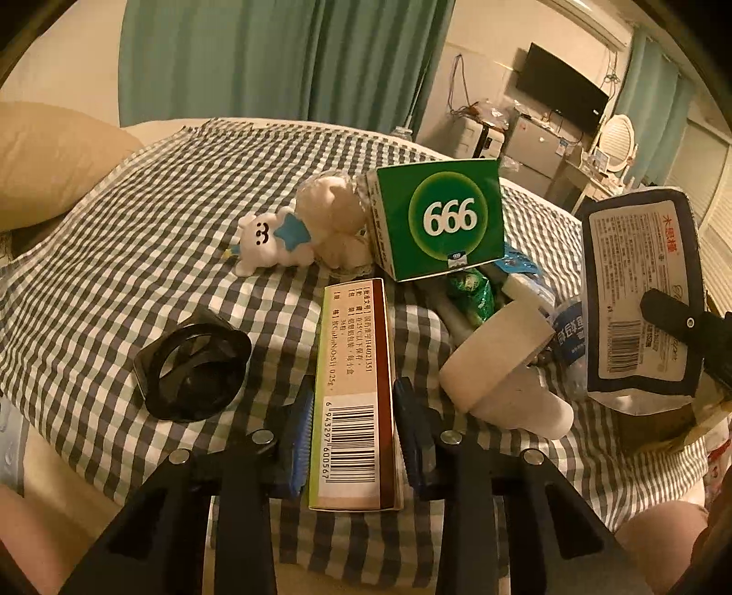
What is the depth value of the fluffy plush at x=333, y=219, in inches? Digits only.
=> 7.6
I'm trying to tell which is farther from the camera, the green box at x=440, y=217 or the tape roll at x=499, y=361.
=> green box
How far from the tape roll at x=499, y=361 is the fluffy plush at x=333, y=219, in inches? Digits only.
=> 5.6
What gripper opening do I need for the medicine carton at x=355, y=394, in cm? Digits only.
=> 2.9
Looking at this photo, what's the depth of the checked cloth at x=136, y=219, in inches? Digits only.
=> 9.5
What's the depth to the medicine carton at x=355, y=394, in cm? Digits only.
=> 10.3
